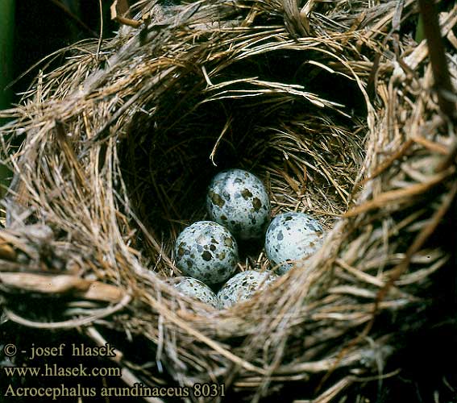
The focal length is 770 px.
The width of the speckled egg at [239, 203] is 0.016 m.
Width-wise, the nest cup at [241, 140] comes in at 0.067 m.
Measured from the camera, the speckled egg at [239, 203] is 0.203 m away.
